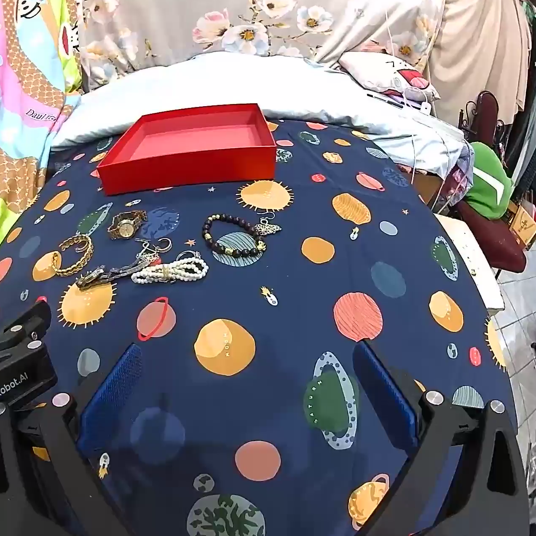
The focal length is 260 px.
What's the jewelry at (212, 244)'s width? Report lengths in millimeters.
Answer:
69
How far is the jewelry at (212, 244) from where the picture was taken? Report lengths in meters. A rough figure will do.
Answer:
0.26
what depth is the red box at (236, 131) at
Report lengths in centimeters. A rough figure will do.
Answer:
45
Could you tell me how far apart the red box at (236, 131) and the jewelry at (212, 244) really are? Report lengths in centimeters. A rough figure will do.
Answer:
31
